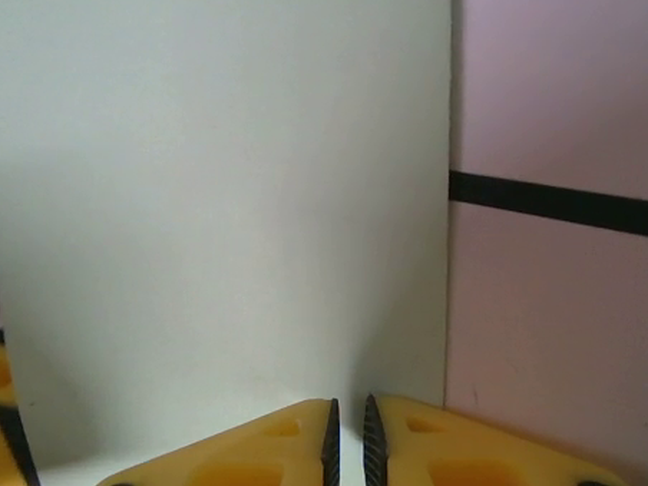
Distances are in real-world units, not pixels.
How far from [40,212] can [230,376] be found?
0.167ft

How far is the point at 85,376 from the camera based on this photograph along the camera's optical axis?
0.13m

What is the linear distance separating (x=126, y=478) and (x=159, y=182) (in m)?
0.05

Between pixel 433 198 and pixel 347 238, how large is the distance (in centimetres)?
1.6

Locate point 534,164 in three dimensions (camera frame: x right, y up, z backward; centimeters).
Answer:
(2.5, 0.9, -6.6)

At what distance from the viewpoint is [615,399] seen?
0.07 meters

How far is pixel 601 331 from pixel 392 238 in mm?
30

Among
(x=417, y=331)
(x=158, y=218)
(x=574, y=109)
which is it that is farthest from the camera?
(x=158, y=218)

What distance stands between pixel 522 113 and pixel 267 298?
0.178ft

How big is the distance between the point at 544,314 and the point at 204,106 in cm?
6.2

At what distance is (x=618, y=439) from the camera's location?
69 millimetres

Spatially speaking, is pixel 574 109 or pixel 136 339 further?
pixel 136 339

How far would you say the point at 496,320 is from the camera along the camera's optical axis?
0.07 meters

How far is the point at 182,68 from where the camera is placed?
0.09m

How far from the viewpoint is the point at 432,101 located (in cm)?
7.2

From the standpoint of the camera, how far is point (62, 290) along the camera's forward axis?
121 millimetres

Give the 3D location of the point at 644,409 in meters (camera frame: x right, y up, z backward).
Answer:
(0.038, -0.020, -0.066)

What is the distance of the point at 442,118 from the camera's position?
0.07 meters

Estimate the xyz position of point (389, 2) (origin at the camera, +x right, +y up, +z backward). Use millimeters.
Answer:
(9, 31, -72)

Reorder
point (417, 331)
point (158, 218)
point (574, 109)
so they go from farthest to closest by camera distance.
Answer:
point (158, 218), point (417, 331), point (574, 109)

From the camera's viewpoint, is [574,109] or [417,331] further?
[417,331]

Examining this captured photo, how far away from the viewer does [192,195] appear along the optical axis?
0.10 m

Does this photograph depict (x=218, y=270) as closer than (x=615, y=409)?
No
